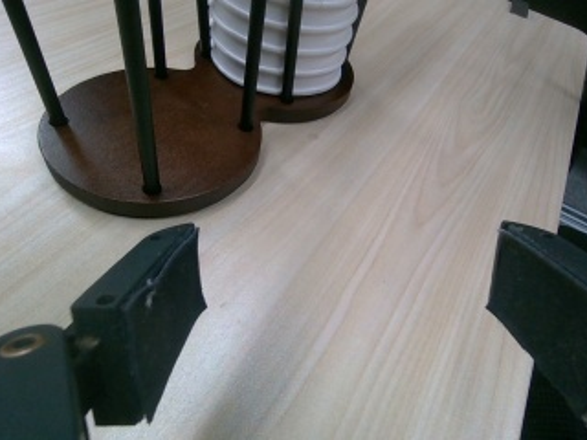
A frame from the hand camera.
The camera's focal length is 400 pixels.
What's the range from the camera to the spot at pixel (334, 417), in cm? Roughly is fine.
14 cm
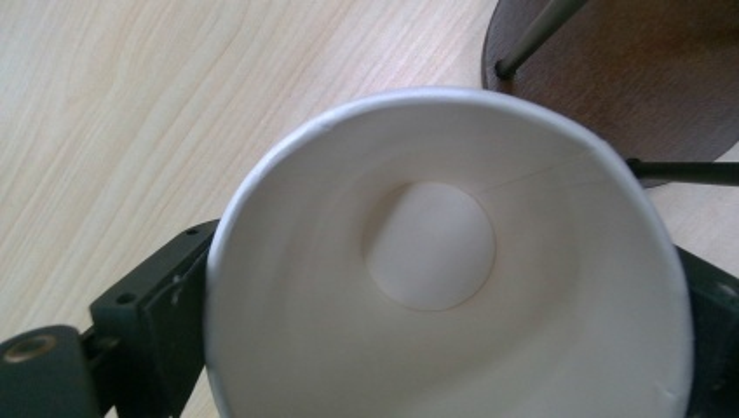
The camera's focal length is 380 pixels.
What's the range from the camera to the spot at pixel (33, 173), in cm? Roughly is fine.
20 cm
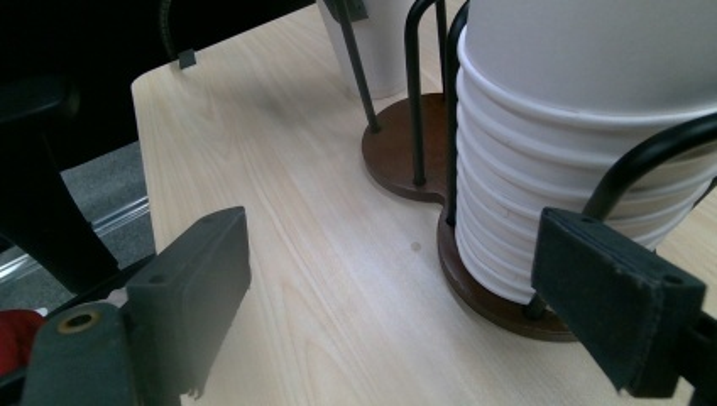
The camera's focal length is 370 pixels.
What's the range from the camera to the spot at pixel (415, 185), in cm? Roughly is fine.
24 cm
